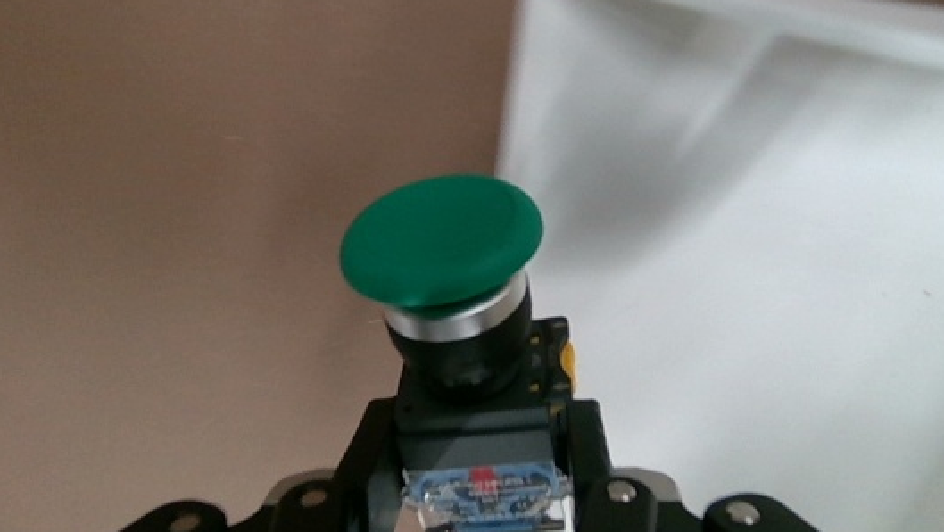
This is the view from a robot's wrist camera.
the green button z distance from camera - 13 centimetres.
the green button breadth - 4 centimetres.
